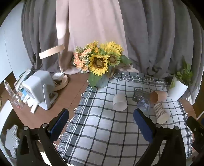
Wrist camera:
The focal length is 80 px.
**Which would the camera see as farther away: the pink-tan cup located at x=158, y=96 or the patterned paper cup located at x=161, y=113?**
The pink-tan cup

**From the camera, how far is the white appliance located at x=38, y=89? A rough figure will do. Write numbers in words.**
Eleven inches

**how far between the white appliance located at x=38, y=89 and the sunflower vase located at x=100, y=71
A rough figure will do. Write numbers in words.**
Twelve inches

